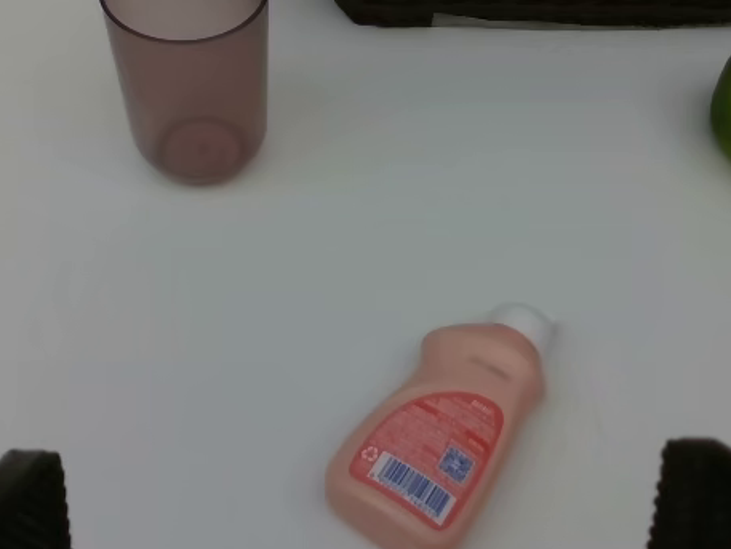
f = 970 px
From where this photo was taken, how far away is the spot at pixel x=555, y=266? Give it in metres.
Roughly 0.452 metres.
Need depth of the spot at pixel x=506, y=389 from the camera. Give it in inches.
Maybe 15.0 inches.
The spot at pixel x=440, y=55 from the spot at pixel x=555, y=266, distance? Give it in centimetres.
About 14.2 centimetres.
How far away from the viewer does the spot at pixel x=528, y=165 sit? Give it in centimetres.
Around 48.4 centimetres.
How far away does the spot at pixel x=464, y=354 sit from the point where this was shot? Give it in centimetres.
38.8 centimetres or so.
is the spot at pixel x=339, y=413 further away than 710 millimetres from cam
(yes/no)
No
